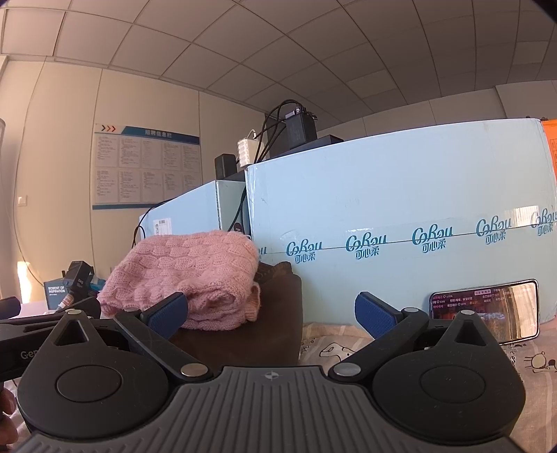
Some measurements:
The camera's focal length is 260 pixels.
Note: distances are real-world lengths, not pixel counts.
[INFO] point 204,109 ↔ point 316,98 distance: 5.0 ft.
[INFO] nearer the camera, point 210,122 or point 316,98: Point 210,122.
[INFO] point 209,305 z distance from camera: 0.8 ft.
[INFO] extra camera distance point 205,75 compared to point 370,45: 1.2 ft.
